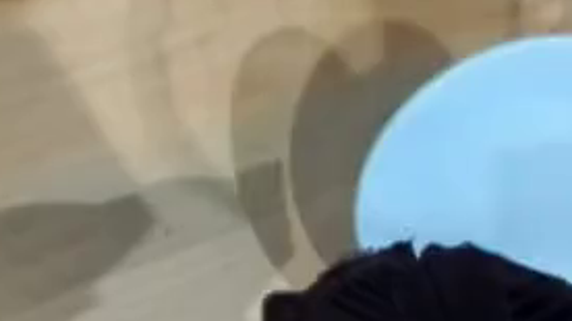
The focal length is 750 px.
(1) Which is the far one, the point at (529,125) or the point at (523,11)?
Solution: the point at (523,11)
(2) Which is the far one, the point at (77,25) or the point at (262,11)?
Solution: the point at (262,11)
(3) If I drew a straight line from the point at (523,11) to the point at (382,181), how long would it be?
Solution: about 14.2 centimetres
